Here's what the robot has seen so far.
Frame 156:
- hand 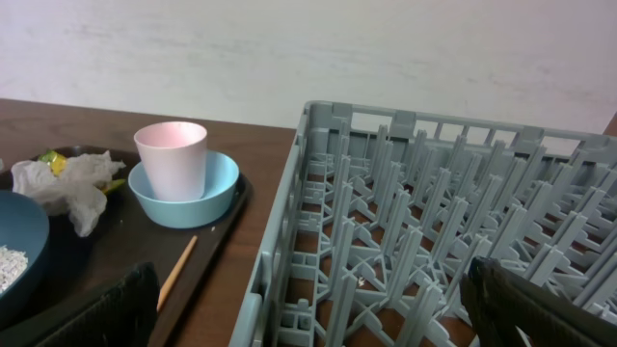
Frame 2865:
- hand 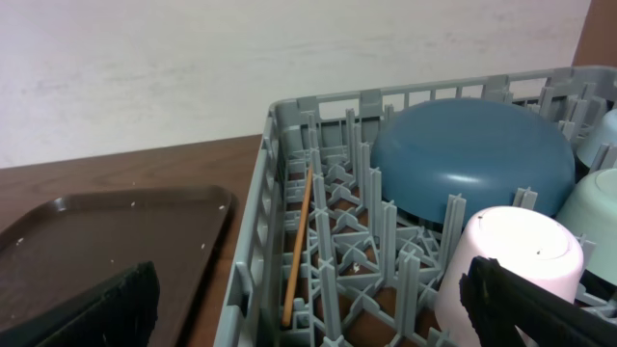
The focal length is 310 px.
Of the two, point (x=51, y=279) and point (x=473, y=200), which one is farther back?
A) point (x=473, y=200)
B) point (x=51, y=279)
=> B)
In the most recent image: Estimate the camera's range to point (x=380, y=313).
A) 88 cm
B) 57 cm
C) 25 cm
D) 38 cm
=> C)
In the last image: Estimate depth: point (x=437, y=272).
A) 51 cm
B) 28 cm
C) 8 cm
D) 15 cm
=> B)
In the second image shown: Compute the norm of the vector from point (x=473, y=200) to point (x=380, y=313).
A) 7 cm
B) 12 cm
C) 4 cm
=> B)
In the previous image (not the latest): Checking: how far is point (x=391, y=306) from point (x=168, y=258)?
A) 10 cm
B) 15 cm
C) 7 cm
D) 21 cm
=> D)
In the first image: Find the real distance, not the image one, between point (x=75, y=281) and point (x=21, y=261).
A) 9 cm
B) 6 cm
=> B)
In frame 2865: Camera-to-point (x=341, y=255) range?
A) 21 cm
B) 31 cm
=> B)
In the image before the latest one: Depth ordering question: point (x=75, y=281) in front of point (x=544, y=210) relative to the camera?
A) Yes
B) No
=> A)
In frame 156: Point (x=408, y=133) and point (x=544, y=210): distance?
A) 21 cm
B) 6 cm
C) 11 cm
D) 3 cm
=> A)
